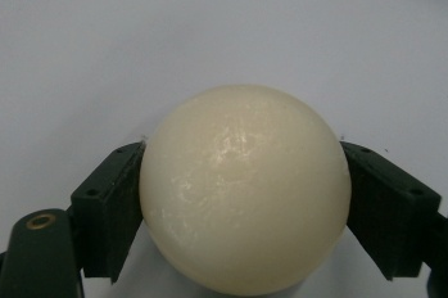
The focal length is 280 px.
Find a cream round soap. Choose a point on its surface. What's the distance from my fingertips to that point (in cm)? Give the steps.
Where the fingertips would meet: pixel (234, 162), depth ≈ 11.4 cm
Cream round soap: pixel (245, 179), depth ≈ 7.1 cm
Ahead = object depth - fingertip depth = 7.1 - 11.4 = -4.3 cm
Right of the fingertips ≈ -0.1 cm
Down from the fingertips ≈ 0.1 cm
Distance = √(ahead² + right² + down²) = √((-4.3)² + (-0.1)² + 0.1²) = 4.3 cm
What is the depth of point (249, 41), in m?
0.14
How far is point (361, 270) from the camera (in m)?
0.10
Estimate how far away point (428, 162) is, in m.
0.12
